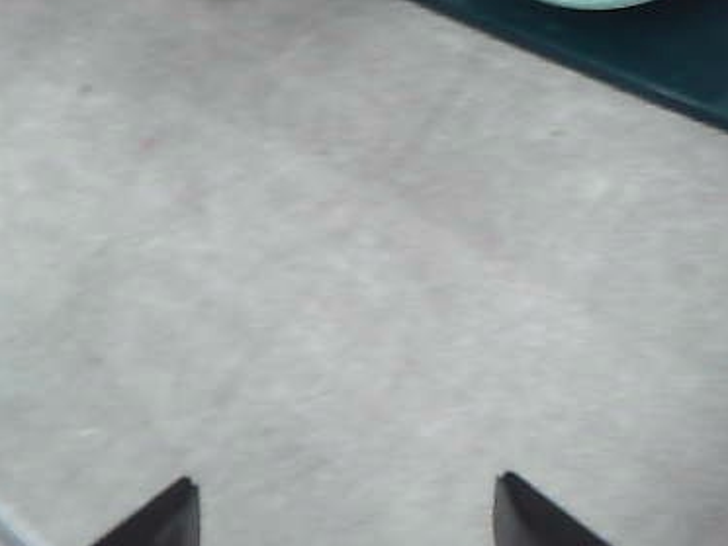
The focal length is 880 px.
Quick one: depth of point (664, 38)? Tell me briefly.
Point (664, 38) appears at a camera distance of 317mm.

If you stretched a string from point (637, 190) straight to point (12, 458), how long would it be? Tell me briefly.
A string stretched from point (637, 190) to point (12, 458) would measure 244mm.

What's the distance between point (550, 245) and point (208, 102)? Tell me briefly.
Taking depth into account, point (550, 245) and point (208, 102) are 150mm apart.

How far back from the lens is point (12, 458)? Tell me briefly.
The distance between the lens and point (12, 458) is 324mm.

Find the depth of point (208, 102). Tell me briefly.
The camera is separated from point (208, 102) by 358mm.

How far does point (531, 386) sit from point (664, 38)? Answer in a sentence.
The segment joining point (664, 38) and point (531, 386) has a length of 133mm.

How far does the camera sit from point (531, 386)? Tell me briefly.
The picture puts point (531, 386) at a depth of 289mm.

